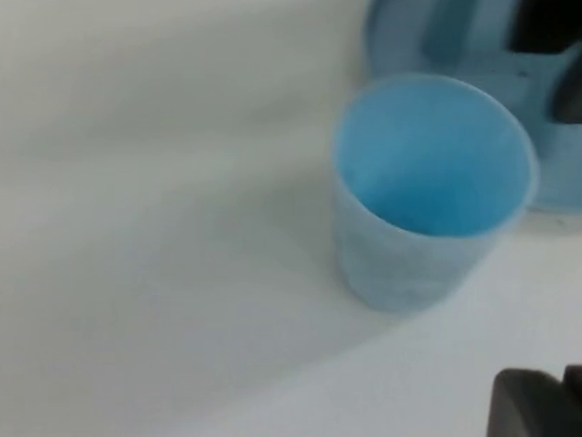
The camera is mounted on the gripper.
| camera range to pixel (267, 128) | 435 millimeters |
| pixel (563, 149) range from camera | 450 millimeters |
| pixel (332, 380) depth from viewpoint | 375 millimeters |
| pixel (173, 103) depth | 430 millimeters |
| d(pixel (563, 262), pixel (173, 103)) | 205 millimeters |
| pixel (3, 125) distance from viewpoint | 404 millimeters |
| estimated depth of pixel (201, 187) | 405 millimeters |
